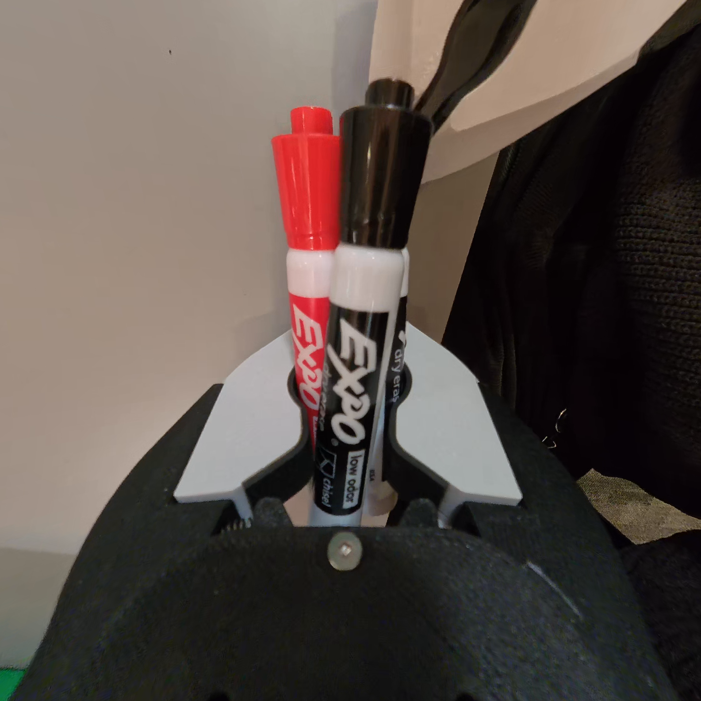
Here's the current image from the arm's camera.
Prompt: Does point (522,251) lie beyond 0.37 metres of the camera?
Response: no

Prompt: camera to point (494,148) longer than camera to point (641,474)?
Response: no

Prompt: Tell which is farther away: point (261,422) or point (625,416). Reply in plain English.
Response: The farther one is point (625,416).

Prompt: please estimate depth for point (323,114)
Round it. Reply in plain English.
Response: I'd say 0.06 metres.

